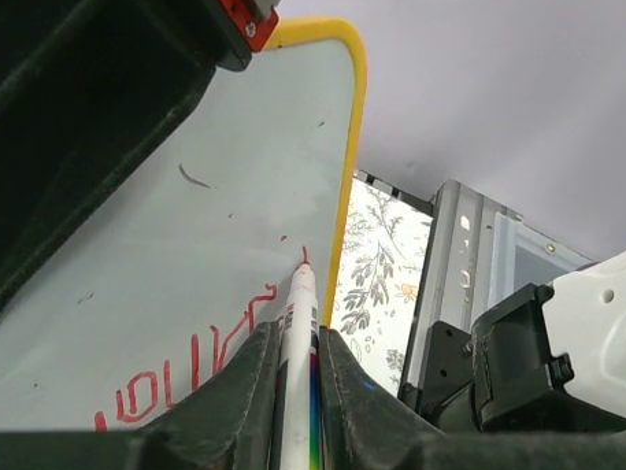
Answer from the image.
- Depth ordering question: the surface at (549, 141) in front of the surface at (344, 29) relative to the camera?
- No.
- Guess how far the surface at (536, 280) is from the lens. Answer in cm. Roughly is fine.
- 54 centimeters.
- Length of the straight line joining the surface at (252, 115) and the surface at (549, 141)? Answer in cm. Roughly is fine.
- 46 centimeters.
